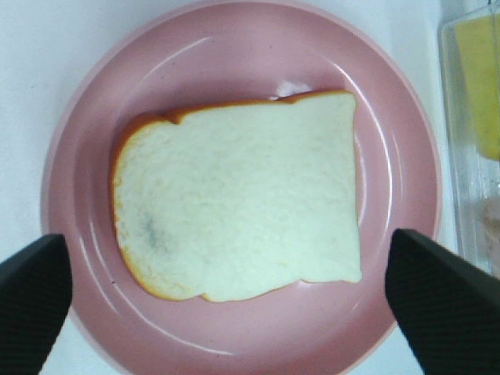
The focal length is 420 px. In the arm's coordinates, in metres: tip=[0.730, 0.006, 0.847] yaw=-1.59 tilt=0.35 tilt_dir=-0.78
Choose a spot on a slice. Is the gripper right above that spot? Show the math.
Slice: at (235, 193)
Where the gripper would land: (179, 195)
Gap right in the picture: about 0.028 m
Gap up in the picture: about 0.001 m
Picture right, in the arm's axes = (cos(yaw), sin(yaw)) = (cos(-1.59), sin(-1.59)) = (-0.019, -1.000)
Picture up, in the arm's axes = (-sin(yaw), cos(yaw)) = (1.000, -0.019)
Move = gap right * picture right + gap up * picture up = 0.028 * (-0.019, -1.000) + 0.001 * (1.000, -0.019) = (0.000, -0.028) m
Goal = tip + move = (0.730, 0.006) + (0.000, -0.028) = (0.730, -0.022) m
Distance to move = sqrt(0.000^2 + (-0.028)^2) = 0.028 m
Lined up (within 0.02 m)? 0.028 >= 0.02, so no
